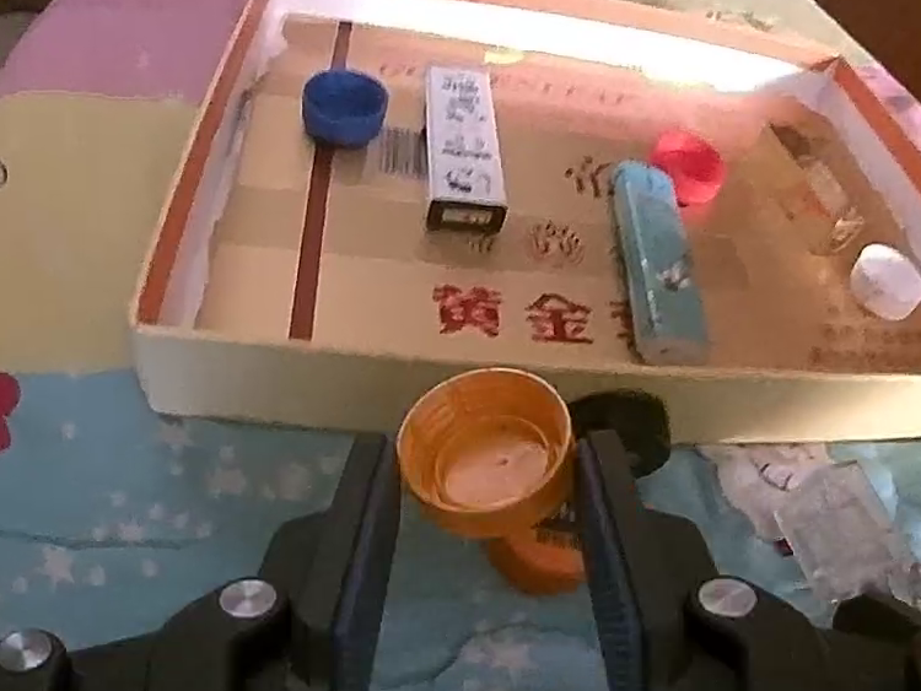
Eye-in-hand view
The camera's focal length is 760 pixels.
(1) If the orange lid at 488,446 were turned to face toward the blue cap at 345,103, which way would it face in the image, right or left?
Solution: left
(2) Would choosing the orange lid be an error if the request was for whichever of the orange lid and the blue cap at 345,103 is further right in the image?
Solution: no
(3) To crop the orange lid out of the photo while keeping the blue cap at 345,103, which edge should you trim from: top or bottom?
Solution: bottom
